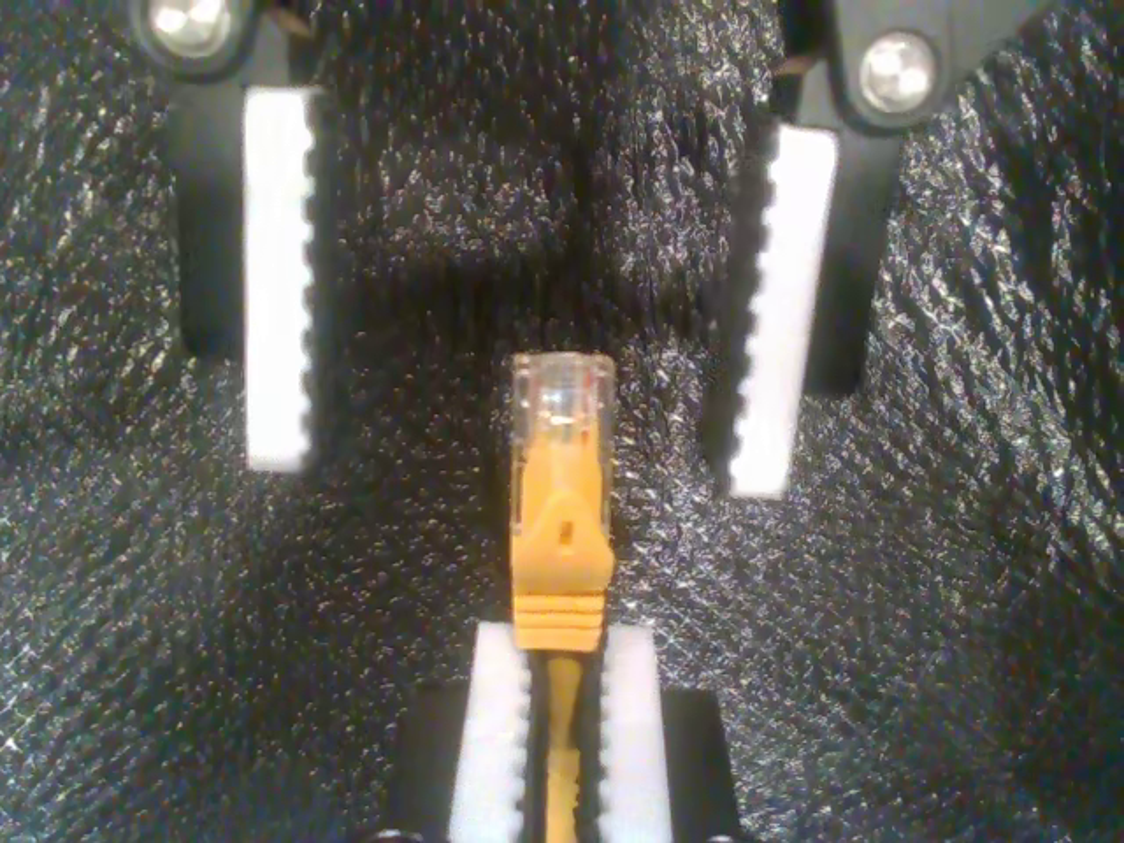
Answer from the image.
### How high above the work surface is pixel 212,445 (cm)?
0

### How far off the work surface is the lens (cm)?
38

